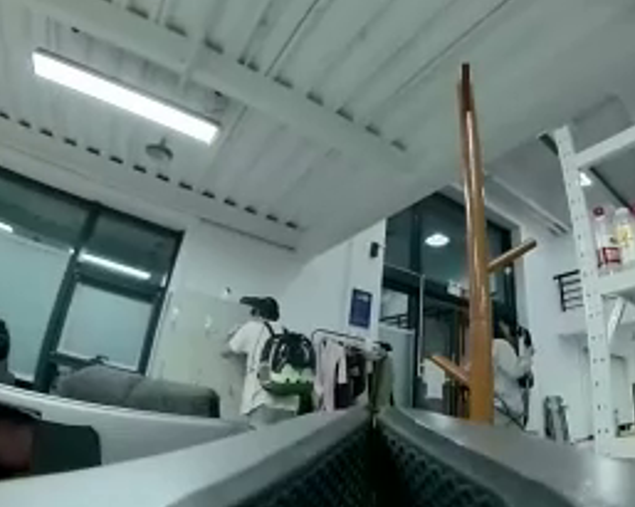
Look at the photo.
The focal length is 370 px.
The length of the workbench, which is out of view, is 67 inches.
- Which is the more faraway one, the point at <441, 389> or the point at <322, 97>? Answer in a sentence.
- That's the point at <441, 389>.
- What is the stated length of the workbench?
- The stated length of the workbench is 67 inches.
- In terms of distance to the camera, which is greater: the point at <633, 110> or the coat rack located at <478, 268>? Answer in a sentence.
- The point at <633, 110> is more distant.
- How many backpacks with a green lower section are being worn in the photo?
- One backpack
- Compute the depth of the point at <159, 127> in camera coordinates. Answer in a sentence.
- I'd say 2.89 m.
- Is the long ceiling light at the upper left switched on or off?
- Switched on
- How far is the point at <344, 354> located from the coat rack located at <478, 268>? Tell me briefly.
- About 3.47 m.
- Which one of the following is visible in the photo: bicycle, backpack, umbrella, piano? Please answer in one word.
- Backpack
